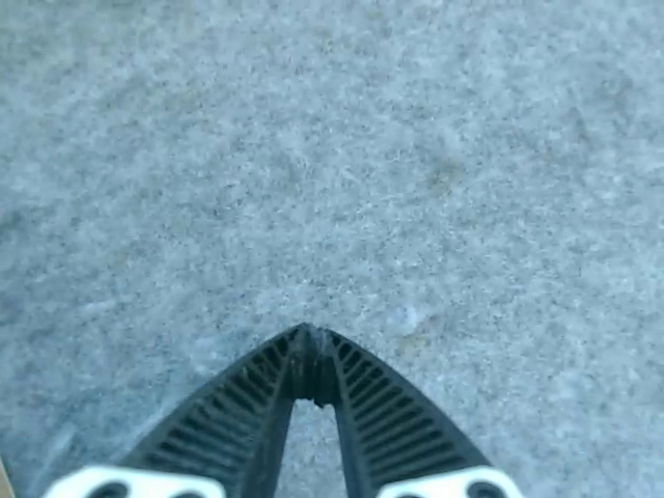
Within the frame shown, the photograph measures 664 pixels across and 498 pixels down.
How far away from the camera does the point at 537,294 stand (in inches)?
6.19

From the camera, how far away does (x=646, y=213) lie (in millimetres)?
166

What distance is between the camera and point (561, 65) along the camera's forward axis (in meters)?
0.183

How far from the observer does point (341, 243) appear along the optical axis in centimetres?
16.1

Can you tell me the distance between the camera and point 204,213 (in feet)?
0.539

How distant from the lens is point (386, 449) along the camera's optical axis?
8.8 cm

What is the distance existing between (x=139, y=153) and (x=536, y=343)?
0.496ft

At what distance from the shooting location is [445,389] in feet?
0.487

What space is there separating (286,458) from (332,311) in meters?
0.046

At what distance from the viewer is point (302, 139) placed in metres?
0.172

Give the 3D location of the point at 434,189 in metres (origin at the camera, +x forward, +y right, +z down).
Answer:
(0.167, 0.038, -0.019)

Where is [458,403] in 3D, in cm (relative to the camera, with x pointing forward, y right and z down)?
(14.7, 4.1, 5.0)

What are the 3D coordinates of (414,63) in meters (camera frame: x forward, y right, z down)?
(0.182, 0.033, -0.069)

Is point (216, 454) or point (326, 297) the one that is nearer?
point (216, 454)

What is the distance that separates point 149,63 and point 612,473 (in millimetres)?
211

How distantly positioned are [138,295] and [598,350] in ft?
0.494

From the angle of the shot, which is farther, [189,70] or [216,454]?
[189,70]

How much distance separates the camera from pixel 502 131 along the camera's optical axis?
0.571ft

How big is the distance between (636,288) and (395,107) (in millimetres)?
104

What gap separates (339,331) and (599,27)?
6.27 inches

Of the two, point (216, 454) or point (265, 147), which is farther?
point (265, 147)
